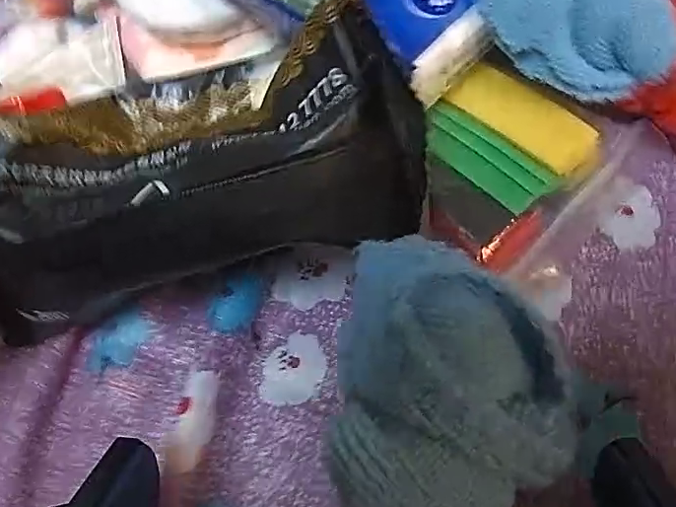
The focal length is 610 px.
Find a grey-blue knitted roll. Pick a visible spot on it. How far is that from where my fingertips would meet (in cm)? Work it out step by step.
Where the fingertips would meet: pixel (378, 443), depth: about 12.9 cm
Grey-blue knitted roll: pixel (458, 411), depth: about 8.4 cm
Forward = object depth - fingertip depth = 8.4 - 12.9 = -4.5 cm
Right of the fingertips: about 1.1 cm
Down from the fingertips: about -1.7 cm
Distance = sqrt(forward^2 + right^2 + down^2) = sqrt((-4.5)^2 + 1.1^2 + (-1.7)^2) = 4.9 cm
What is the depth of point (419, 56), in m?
0.13
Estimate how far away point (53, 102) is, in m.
0.17
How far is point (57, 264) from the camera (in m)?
0.13
